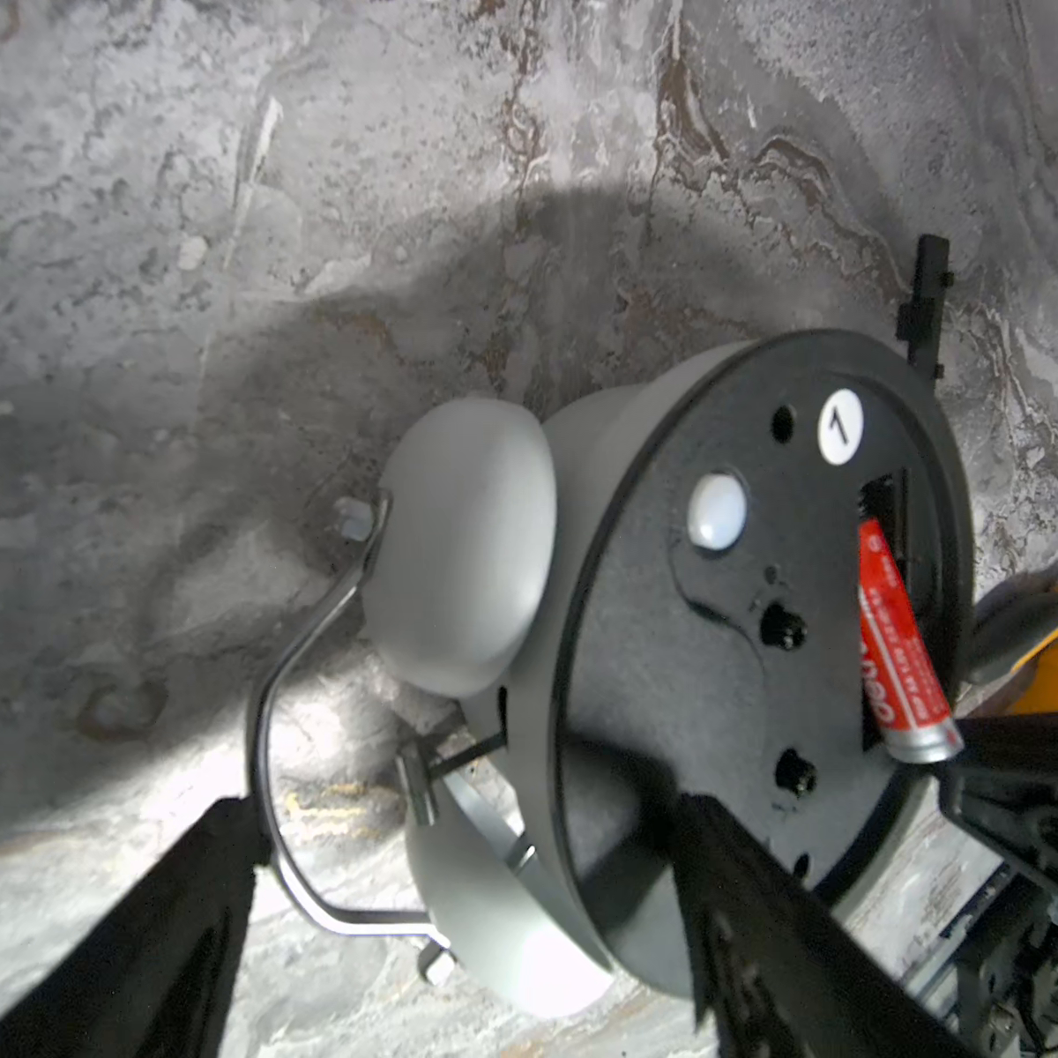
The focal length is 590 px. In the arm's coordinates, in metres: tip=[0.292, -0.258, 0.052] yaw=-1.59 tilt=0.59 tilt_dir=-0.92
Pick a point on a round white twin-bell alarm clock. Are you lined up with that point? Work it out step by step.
Round white twin-bell alarm clock: at (665, 639)
Where the gripper would land: (385, 725)
Gap right in the image ≈ 0.027 m
Gap up in the image ≈ 0.031 m
Image right, in the arm's axes = (cos(yaw), sin(yaw)) = (cos(-1.59), sin(-1.59)) = (-0.019, -1.000)
Image up, in the arm's axes = (-sin(yaw), cos(yaw)) = (1.000, -0.019)
Move = gap right * image right + gap up * image up = 0.027 * (-0.019, -1.000) + 0.031 * (1.000, -0.019) = (0.030, -0.028) m
New position = tip + move = (0.292, -0.258) + (0.030, -0.028) = (0.322, -0.286) m
Distance to move = sqrt(0.030^2 + (-0.028)^2) = 0.041 m
Lined up (within 0.02 m)? 0.041 >= 0.02, so no
